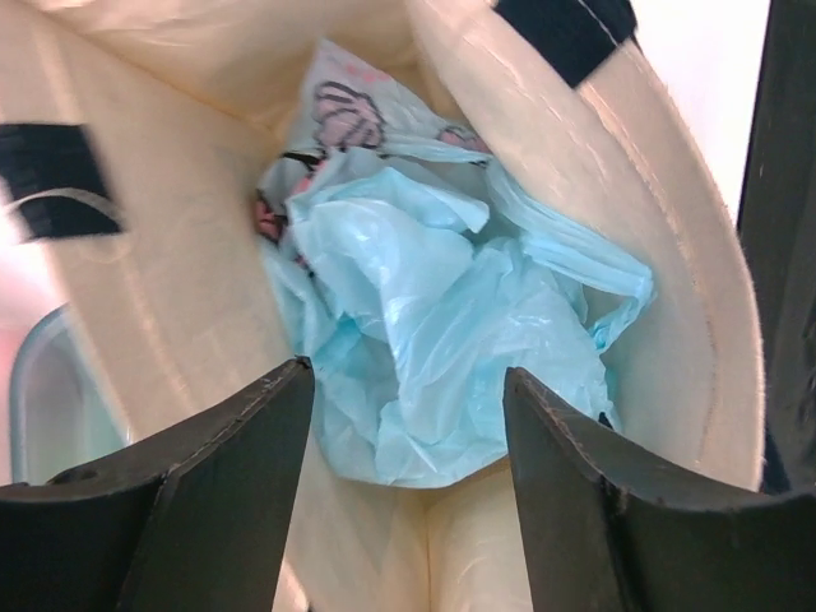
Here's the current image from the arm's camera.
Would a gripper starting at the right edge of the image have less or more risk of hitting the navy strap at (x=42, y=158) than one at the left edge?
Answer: less
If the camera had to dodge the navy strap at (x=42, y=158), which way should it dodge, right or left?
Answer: right
